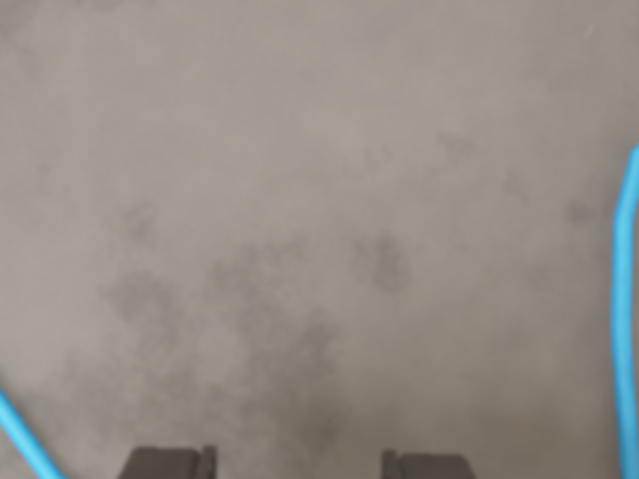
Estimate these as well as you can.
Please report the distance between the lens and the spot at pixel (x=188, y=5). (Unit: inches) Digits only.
7.4
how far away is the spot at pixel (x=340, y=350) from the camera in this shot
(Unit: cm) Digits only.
18.7
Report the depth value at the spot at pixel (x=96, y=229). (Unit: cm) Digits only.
18.7
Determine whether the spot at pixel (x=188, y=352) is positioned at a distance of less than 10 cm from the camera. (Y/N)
N
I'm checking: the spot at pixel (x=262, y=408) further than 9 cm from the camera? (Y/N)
Y
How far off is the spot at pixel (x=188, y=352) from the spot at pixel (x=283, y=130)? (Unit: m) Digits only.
0.045
